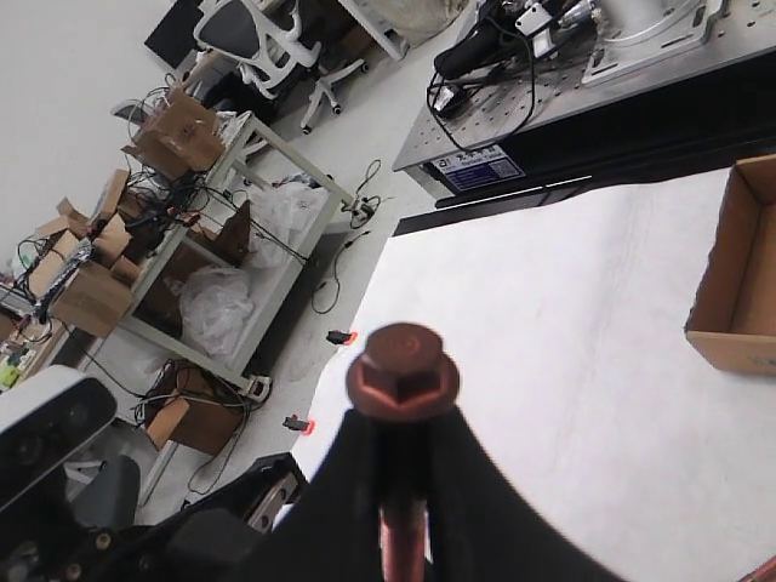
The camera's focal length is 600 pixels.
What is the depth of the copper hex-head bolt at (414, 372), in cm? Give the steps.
Real size ≈ 1.8 cm
Endpoints: (348, 372), (457, 372)
Size in the image = 457 - 348 = 109 px
Distance from the camera = focal length · real size / size in the image = 600 · 1.8 / 109 = 9.9 cm
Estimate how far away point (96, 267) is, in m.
2.059
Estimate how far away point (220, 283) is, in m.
2.739
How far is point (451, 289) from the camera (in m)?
0.696
